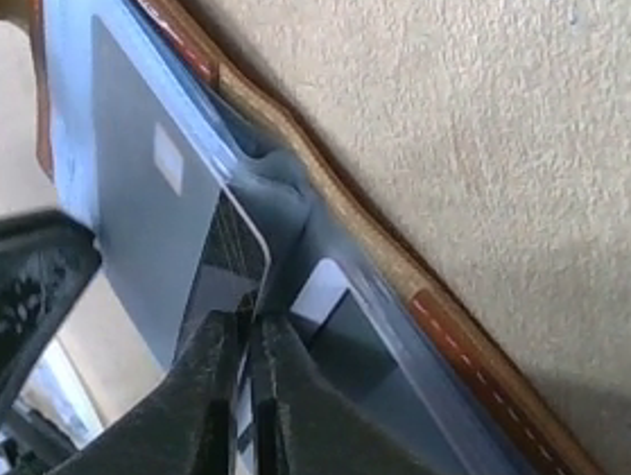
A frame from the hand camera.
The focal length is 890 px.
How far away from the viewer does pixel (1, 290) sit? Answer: 187 mm
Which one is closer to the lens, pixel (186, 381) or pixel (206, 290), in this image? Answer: pixel (186, 381)
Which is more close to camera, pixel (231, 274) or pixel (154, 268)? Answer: pixel (231, 274)
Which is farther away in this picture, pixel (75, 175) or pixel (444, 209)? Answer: pixel (75, 175)
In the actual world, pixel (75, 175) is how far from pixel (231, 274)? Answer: 64 mm
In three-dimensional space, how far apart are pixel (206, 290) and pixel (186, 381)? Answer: 52 mm
